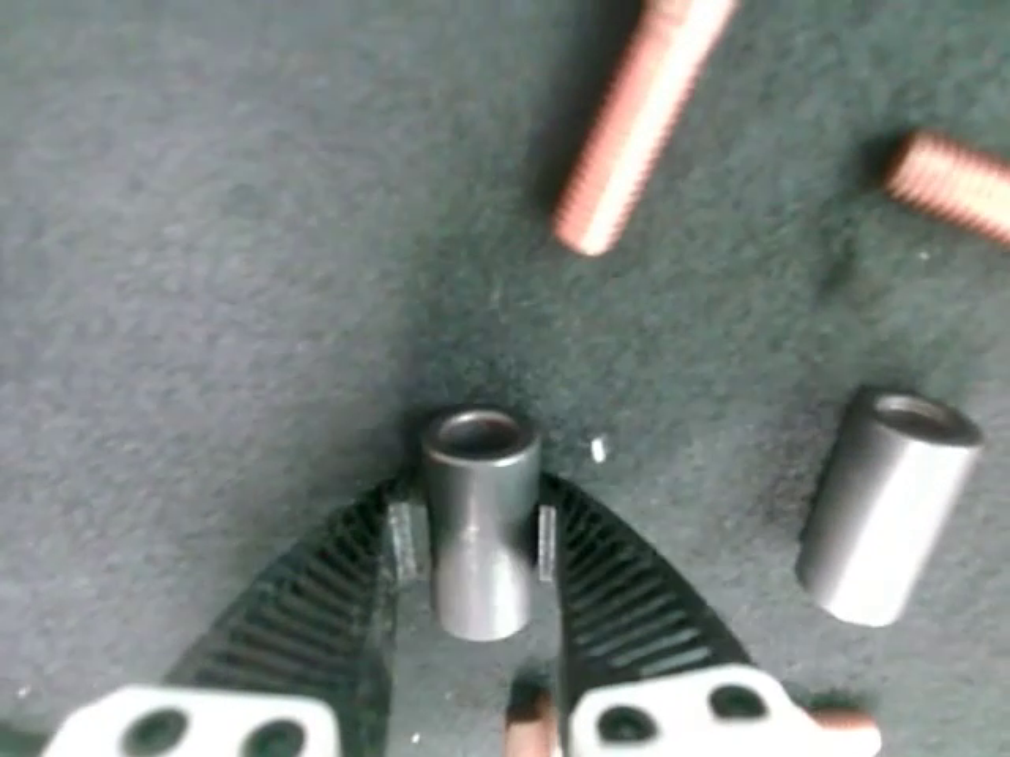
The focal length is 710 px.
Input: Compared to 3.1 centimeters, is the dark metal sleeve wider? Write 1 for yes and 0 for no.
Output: 0
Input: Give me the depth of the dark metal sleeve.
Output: Around 10.7 centimeters.
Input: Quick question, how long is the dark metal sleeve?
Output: around 3.9 centimeters
